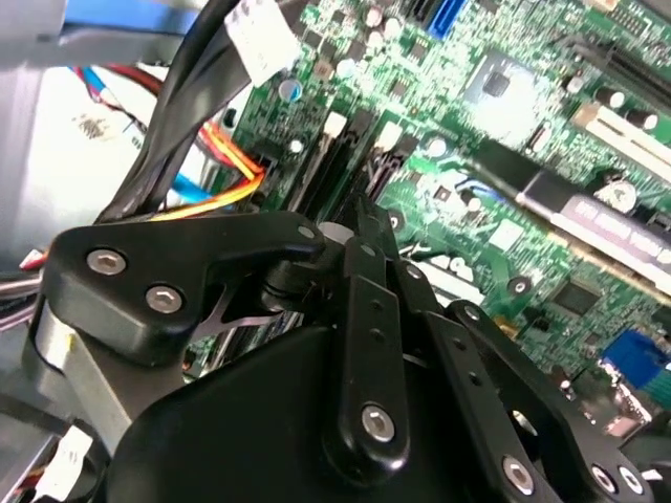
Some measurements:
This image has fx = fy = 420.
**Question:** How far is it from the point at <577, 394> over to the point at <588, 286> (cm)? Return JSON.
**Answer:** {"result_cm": 6.9}

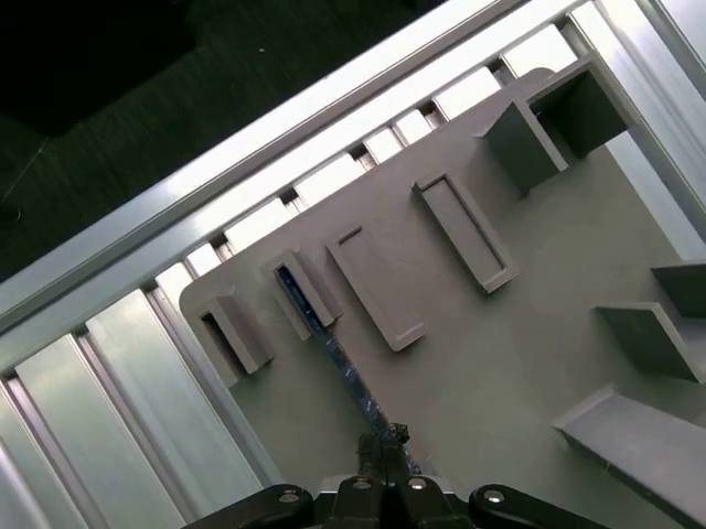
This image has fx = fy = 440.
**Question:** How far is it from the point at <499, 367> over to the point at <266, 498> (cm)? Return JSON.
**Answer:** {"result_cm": 12.9}

